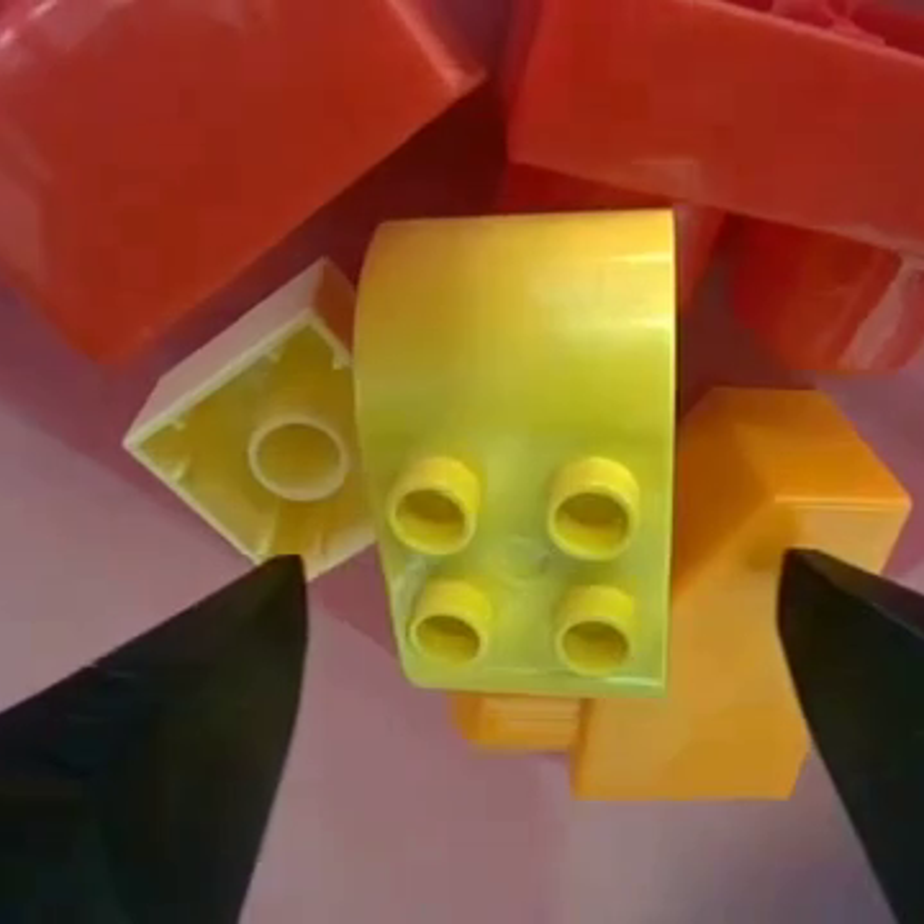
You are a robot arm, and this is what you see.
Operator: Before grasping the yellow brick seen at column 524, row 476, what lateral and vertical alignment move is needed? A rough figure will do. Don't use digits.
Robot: left by zero inches, up by one inch
